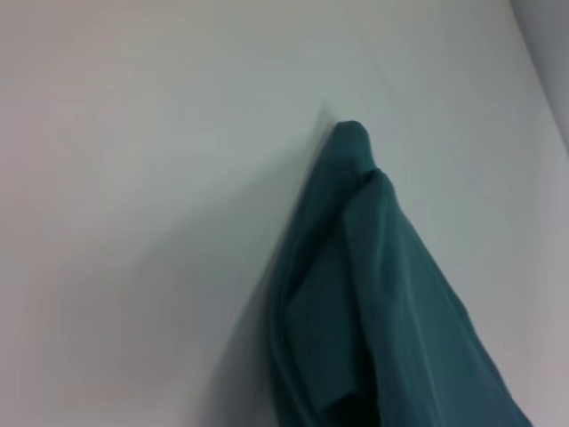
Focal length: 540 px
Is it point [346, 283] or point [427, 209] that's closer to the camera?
Point [346, 283]
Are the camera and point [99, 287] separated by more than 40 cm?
No
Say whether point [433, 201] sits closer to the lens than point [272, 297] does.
No
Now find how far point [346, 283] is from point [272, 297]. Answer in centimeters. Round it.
Around 4 cm
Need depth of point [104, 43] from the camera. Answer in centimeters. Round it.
Around 19 cm
